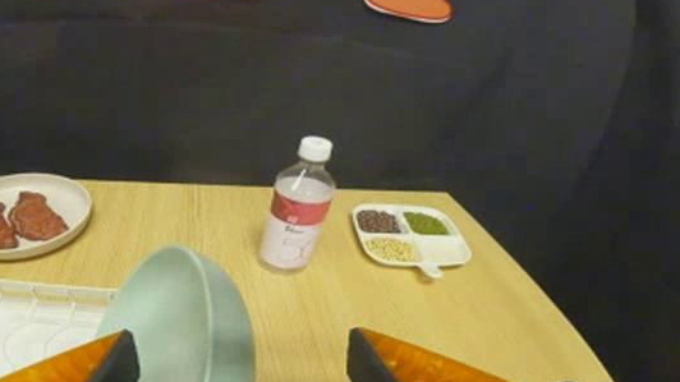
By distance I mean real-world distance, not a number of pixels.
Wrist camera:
pixel 288,193–pixel 532,362 distance ... 37 cm
measured depth of pixel 532,362 ... 42 cm
pixel 288,193 observed depth ... 40 cm
depth of pixel 559,299 ... 86 cm
